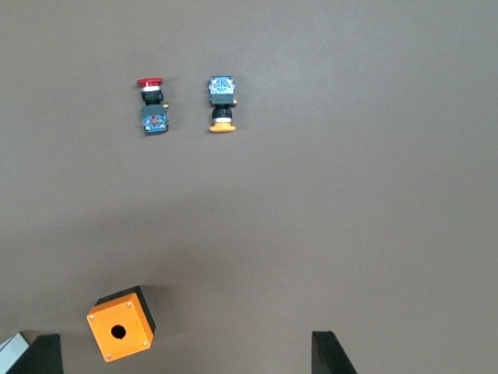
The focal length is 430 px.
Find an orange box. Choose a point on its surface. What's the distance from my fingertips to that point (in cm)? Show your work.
Where the fingertips would meet: at (186, 340), depth ≈ 16.4 cm
Orange box: at (120, 320), depth ≈ 61.3 cm
Ahead = object depth − fingertip depth = 61.3 − 16.4 = 44.9 cm
Right of the fingertips ≈ -12.5 cm
Down from the fingertips ≈ 13.5 cm
Straight-line distance = √(ahead² + right² + down²) = √(44.9² + (-12.5)² + 13.5²) = 48.5 cm
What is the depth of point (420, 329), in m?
0.677
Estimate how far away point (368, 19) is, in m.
0.616
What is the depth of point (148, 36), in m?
0.622
